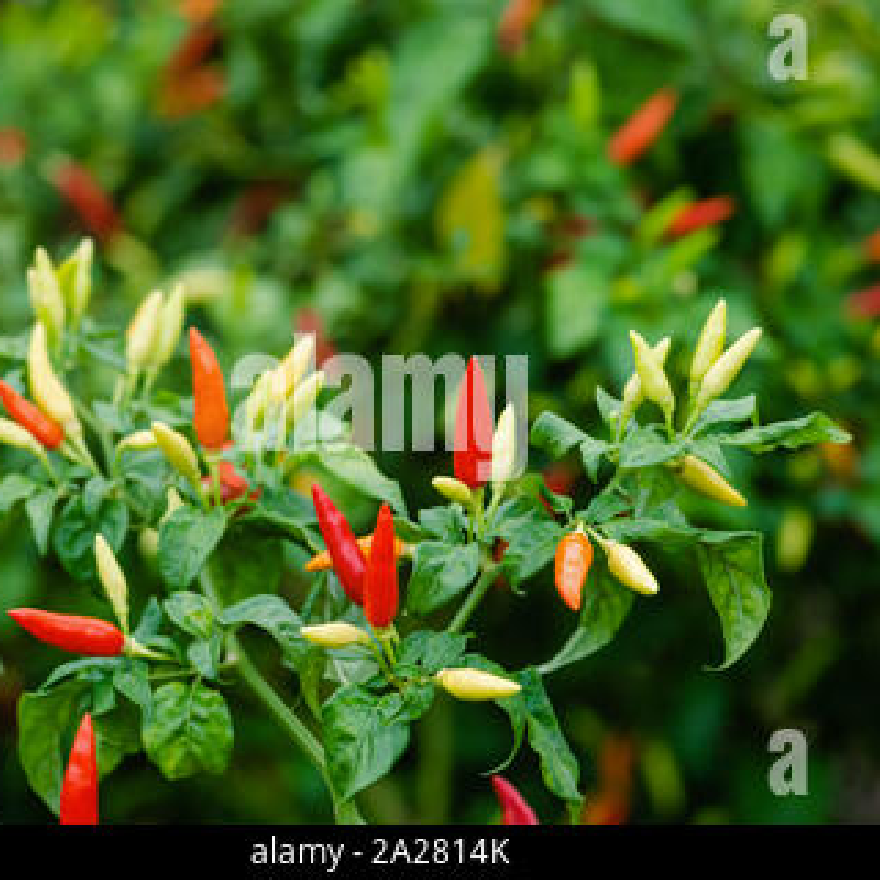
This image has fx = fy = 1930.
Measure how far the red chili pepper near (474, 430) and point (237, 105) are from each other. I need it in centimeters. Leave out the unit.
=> 53.5
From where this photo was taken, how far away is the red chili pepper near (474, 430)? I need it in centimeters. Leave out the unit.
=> 54.6
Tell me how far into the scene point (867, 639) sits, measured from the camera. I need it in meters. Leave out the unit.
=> 0.977
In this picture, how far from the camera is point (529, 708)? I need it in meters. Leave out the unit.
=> 0.536
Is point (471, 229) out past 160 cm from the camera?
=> No.
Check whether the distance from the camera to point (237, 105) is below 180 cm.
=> Yes.
